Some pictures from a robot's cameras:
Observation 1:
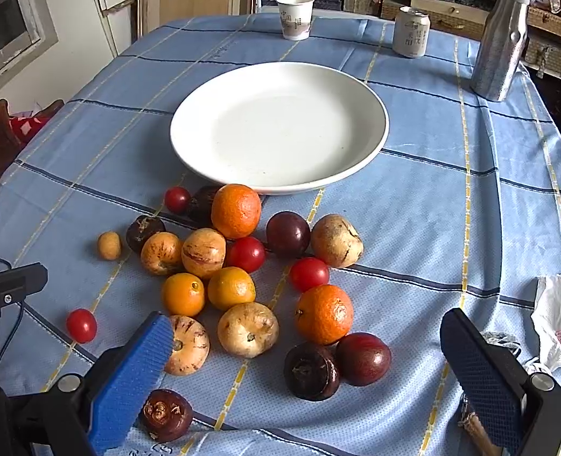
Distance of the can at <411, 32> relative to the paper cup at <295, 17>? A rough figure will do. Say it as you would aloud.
Two hundred twenty millimetres.

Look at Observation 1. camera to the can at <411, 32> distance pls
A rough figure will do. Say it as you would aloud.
Four hundred eighty-three millimetres.

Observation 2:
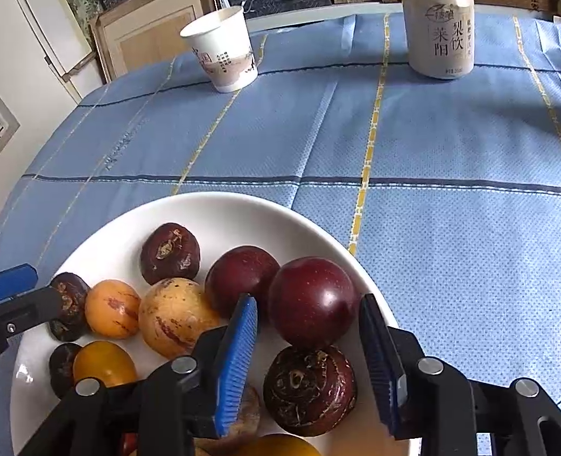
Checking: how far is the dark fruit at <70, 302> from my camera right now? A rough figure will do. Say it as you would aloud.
One hundred eighty-seven millimetres.

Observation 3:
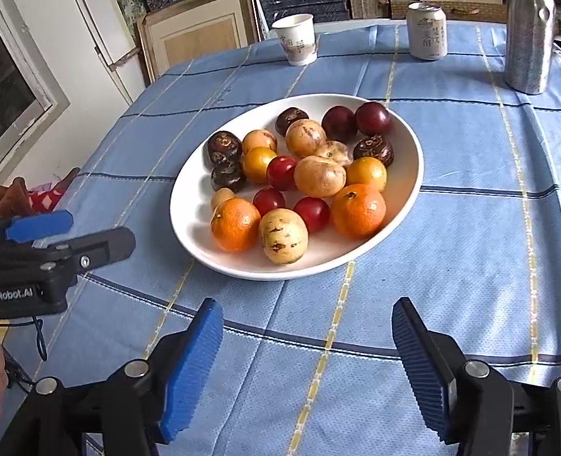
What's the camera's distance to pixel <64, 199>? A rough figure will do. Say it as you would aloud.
Four hundred ninety-five millimetres.

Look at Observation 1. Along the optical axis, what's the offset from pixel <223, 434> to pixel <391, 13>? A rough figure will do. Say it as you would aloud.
Nine hundred sixty-four millimetres.

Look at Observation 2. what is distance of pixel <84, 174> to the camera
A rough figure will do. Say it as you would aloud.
Three hundred fifty-seven millimetres.

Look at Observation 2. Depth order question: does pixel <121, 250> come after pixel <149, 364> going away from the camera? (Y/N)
Y.

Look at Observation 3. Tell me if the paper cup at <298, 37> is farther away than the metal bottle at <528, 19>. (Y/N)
Y.

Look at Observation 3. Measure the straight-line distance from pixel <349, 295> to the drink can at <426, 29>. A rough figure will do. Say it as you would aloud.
Four hundred twenty-two millimetres.

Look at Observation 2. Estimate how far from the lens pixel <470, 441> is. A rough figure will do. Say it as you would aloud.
Forty-five millimetres.

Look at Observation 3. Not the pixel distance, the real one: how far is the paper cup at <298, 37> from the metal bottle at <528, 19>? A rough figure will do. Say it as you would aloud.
Three hundred seventy millimetres.

